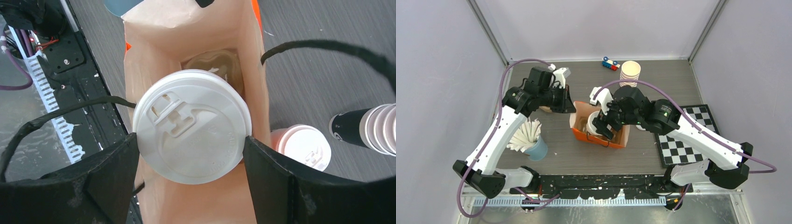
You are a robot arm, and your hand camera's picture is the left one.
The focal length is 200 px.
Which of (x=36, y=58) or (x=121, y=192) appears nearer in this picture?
(x=121, y=192)

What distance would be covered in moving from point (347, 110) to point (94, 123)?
566 mm

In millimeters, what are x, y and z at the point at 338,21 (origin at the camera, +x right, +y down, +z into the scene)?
(333, -217, 464)

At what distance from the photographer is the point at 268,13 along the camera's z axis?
455mm

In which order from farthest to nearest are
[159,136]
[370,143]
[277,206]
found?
[370,143] > [159,136] > [277,206]

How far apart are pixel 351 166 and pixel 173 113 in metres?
0.503

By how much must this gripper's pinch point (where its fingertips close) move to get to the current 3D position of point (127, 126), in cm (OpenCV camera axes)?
(-14.2, 0.9, 28.0)

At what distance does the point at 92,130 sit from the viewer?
42.5cm

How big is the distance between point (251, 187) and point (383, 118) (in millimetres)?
336

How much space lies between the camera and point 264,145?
0.383 feet

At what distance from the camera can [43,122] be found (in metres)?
0.412

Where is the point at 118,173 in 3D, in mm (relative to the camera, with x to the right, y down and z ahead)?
(-40, 30, 104)

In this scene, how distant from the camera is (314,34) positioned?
0.460 meters

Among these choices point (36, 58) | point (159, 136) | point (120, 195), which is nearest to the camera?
point (120, 195)

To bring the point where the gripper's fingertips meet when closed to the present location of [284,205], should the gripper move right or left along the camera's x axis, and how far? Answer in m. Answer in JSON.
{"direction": "right", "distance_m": 0.039}

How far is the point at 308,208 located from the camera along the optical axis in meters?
0.064

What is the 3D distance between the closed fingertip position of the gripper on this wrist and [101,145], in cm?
34.2

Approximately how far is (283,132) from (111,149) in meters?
0.309

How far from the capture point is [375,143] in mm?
337

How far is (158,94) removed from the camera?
13.3cm

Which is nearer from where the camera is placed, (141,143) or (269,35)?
(141,143)

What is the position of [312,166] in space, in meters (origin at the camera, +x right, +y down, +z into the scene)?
(0.192, 0.084, 0.329)

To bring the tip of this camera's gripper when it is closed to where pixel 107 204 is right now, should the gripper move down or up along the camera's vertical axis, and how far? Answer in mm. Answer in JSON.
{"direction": "down", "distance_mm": 23}

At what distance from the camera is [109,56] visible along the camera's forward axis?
0.433m

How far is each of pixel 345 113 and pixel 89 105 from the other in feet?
1.783

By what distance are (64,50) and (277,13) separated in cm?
47.2

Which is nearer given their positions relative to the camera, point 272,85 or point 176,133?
point 176,133
